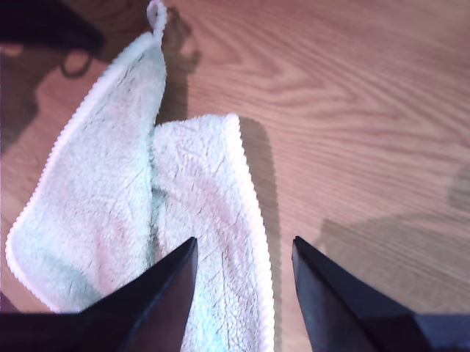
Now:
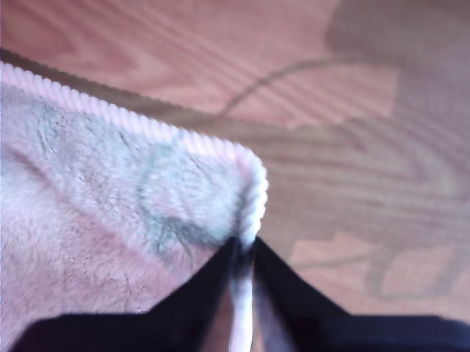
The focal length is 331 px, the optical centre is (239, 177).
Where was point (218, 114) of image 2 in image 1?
[339, 109]
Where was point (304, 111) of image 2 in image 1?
[415, 111]
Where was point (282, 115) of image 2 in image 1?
[395, 113]
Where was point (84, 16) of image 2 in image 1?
[252, 40]
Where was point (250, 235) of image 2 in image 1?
moved
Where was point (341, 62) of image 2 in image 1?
[450, 77]
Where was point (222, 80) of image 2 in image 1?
[347, 85]
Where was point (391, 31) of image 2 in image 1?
out of view
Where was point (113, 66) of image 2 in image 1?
[265, 73]
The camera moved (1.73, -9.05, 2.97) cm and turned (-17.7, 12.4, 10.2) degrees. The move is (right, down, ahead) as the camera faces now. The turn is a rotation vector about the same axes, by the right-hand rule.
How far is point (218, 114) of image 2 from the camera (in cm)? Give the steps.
Same point in image 1: (339, 109)
Lens distortion: small
Without the rotation = (339, 109) rotated by (17.7, -12.4, -10.2) degrees = (248, -16)
Shift in y = -16 - 114 = -130 px
Pixels from centre = -16 - 177 = -193 px
Depth = (focal length * move down - pixels from centre * move ahead) / shift = (331 * (-9.05) - (-193) * 2.97) / (-130) = (-2995.55 - (-573.21)) / (-130) = -2422.34 / (-130) = 18.6 cm
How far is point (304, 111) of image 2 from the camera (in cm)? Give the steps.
Same point in image 1: (415, 111)
Lens distortion: small
Without the rotation = (415, 111) rotated by (17.7, -12.4, -10.2) degrees = (323, -21)
Shift in y = -21 - 111 = -132 px
Pixels from centre = -21 - 177 = -198 px
Depth = (focal length * move down - pixels from centre * move ahead) / shift = (331 * (-9.05) - (-198) * 2.97) / (-132) = (-2995.55 - (-588.06)) / (-132) = -2407.49 / (-132) = 18.2 cm
